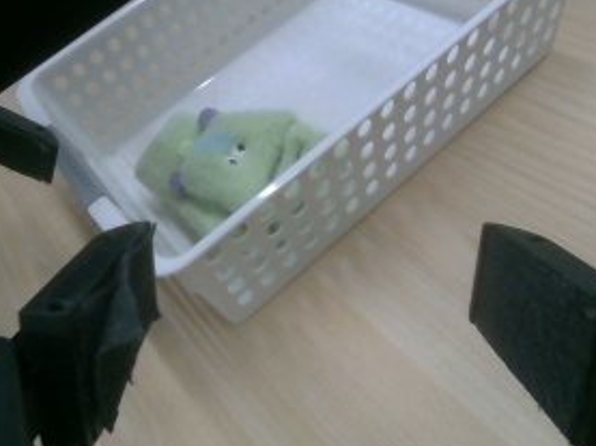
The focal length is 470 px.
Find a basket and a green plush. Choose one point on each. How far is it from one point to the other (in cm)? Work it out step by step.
Basket: pixel (379, 46), depth ≈ 33.8 cm
Green plush: pixel (218, 154), depth ≈ 25.9 cm
Difference across the image ≈ 14.0 cm
Depth difference = 33.8 - 25.9 = 7.9 cm
Total distance = √(difference across the image² + depth difference²) = √(14.0² + 7.9²) = 16.1 cm
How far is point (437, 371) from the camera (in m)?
0.211
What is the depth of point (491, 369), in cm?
20.5
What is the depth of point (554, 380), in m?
0.077
